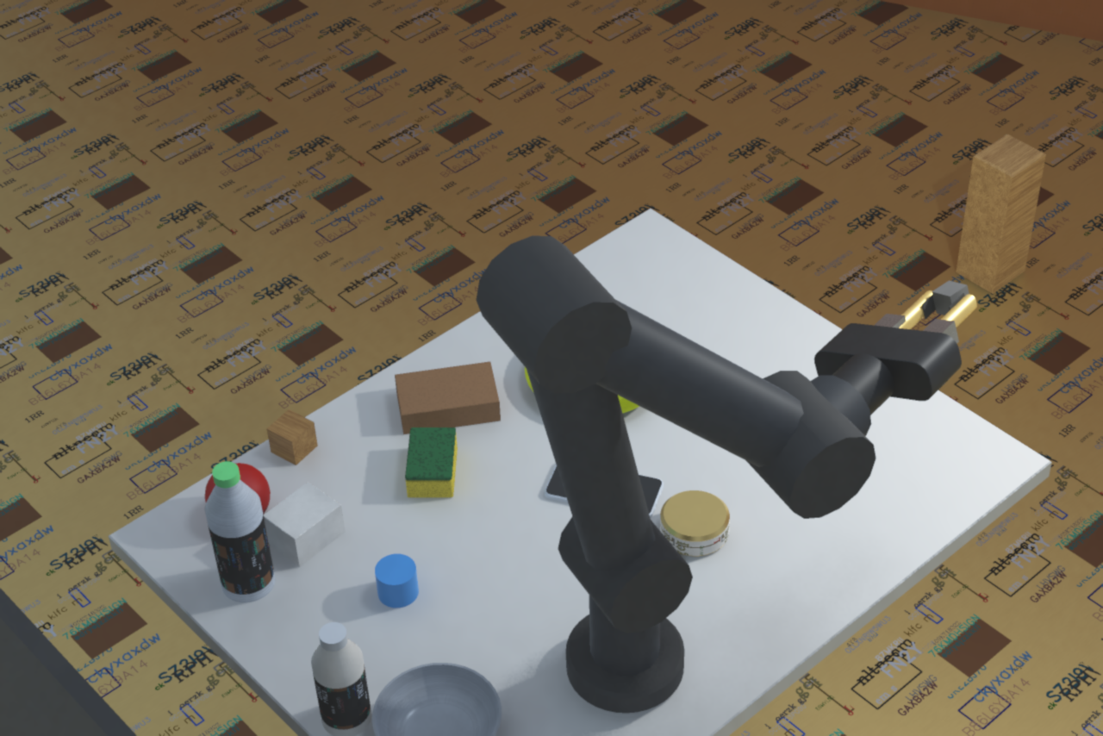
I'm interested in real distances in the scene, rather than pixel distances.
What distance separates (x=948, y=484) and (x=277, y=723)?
1.280 metres

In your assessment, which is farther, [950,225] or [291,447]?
[950,225]

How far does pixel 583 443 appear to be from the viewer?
1869mm

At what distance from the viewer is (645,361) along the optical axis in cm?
179.1

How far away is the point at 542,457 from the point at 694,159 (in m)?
1.898

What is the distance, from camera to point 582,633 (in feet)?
7.222

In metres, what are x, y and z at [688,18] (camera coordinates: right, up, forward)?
(0.335, 0.852, 4.659)

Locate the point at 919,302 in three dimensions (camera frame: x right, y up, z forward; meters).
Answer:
(0.403, 0.072, 2.098)

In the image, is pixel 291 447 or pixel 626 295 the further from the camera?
pixel 626 295

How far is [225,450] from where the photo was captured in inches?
142.22

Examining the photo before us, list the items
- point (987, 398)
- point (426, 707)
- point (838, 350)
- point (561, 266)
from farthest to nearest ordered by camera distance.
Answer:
point (987, 398) > point (426, 707) > point (838, 350) > point (561, 266)

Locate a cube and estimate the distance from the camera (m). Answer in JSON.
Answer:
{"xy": [292, 437], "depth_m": 2.439}

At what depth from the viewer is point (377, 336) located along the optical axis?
3837 millimetres

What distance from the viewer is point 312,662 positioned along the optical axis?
6.858ft

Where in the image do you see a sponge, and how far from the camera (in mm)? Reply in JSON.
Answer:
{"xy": [431, 462], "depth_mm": 2406}

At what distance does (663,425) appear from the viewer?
2497 mm

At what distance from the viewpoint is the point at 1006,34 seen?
4567 mm

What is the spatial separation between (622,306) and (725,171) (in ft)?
8.059

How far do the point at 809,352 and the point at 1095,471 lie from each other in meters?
1.140
